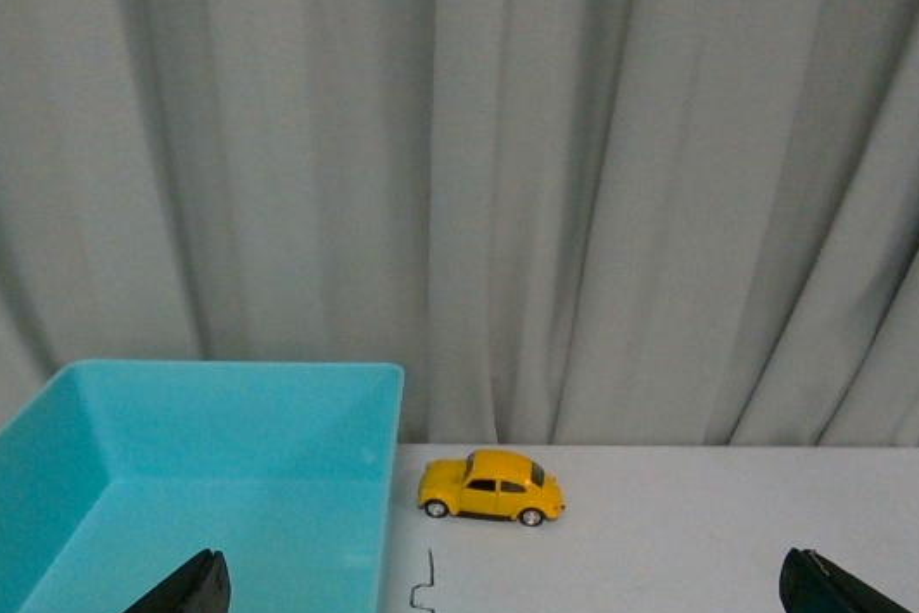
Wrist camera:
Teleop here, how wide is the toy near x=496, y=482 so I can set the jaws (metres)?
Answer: 0.047 metres
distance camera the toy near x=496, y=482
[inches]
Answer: 19.2 inches
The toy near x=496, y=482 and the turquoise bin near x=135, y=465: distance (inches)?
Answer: 11.1 inches
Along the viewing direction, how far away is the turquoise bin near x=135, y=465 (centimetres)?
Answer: 53.6 centimetres
